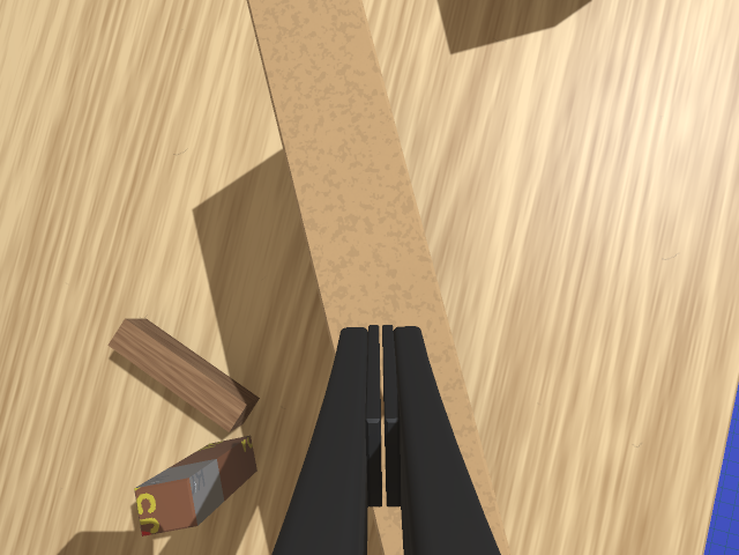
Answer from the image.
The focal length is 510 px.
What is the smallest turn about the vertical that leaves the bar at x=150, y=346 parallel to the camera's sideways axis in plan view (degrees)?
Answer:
33 degrees
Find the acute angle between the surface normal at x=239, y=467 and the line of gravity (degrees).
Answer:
90 degrees
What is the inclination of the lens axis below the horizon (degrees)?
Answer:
82 degrees
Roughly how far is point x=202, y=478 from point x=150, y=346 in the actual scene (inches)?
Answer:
3 inches
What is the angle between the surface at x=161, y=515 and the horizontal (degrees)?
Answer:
0 degrees
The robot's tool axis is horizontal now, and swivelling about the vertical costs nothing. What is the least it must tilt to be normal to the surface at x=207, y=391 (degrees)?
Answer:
90 degrees
